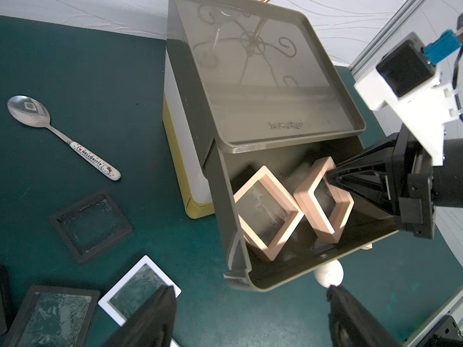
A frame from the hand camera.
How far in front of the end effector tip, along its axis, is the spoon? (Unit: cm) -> 24.2 cm
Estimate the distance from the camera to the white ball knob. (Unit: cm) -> 20.1 cm
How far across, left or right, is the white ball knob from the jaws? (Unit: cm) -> 7.3 cm to the right
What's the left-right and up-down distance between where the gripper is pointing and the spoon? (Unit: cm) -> 31.8 cm to the left; 4.0 cm up
